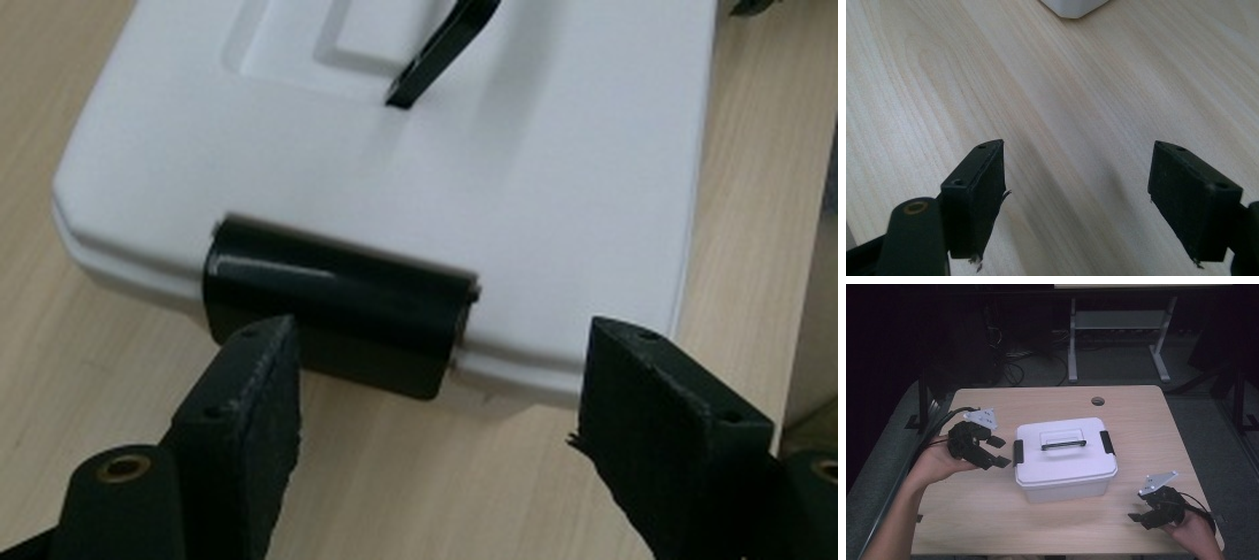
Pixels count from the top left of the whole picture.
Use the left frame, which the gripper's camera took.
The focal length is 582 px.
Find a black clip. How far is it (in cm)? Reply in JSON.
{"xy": [341, 307], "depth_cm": 14.6}
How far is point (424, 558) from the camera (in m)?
0.265
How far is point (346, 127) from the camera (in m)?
0.162
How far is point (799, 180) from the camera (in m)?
0.326
